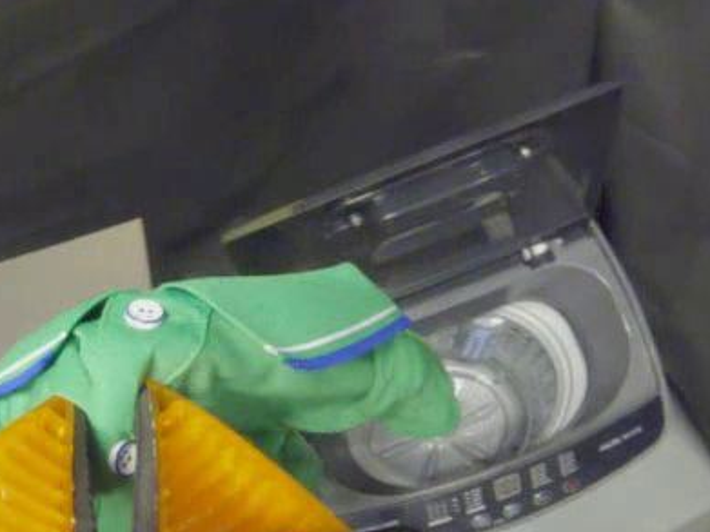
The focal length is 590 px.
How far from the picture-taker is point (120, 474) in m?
0.12

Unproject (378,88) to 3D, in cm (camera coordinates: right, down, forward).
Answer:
(5.0, -31.9, 91.0)

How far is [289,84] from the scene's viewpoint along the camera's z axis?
81.4cm

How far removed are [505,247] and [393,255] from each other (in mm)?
151

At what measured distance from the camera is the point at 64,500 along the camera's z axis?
9.1cm

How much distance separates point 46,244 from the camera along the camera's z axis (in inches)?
34.82

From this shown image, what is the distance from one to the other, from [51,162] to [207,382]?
731mm

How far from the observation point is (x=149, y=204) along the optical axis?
2.978ft

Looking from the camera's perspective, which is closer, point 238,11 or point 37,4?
point 37,4

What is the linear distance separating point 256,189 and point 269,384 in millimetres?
891

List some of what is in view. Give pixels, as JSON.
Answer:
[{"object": "green shirt", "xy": [242, 354]}, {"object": "round drum", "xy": [514, 393]}, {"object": "washing machine", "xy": [576, 482]}]

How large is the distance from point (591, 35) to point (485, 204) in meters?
0.53

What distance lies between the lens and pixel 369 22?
0.77m

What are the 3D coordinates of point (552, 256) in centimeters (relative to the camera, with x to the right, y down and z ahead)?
(23.0, -0.1, 63.9)

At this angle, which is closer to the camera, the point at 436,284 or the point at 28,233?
the point at 436,284

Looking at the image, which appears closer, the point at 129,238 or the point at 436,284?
the point at 129,238

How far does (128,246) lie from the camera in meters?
0.43

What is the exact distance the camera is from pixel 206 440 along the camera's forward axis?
12.0cm
